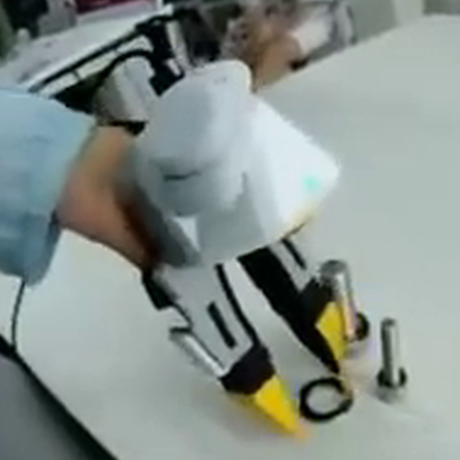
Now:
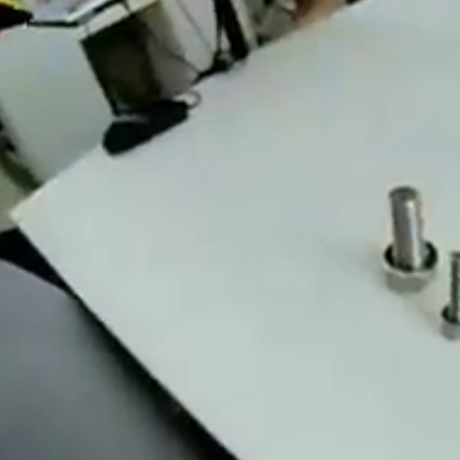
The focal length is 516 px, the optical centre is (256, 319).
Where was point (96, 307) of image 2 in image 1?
[45, 379]
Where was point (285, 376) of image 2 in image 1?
[228, 445]
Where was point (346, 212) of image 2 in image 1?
hidden
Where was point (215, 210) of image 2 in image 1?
hidden
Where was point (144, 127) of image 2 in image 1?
hidden
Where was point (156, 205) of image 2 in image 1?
[102, 279]
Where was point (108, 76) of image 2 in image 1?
hidden
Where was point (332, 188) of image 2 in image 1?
hidden
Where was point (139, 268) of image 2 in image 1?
[86, 342]
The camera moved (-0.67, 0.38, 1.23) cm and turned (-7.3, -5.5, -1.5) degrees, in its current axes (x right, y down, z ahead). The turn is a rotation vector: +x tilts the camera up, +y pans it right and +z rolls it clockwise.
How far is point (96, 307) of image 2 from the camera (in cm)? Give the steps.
Same point in image 1: (45, 379)
Lens distortion: too large to triangulate
Depth ≈ 40.0 cm
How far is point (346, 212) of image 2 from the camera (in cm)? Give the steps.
Same point in image 1: hidden, so can't triangulate
Depth ≈ 39.0 cm
